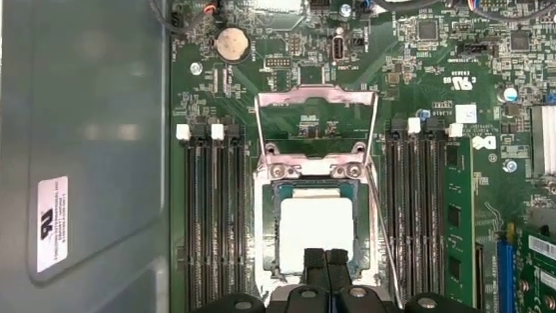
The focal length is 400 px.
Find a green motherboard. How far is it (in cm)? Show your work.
Pixel: (437, 93)
Edge pixels: (395, 294), (399, 13)
Span in pixels = √((399 − 395)² + (294 − 13)²) = 281 px
True span ≈ 17.3 cm
Distance from the camera = focal length × true span ÷ span in pixels = 400 × 17.3 ÷ 281 = 24.6 cm
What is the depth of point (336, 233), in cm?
23.5
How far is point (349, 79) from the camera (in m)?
0.248
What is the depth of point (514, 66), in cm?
24.7
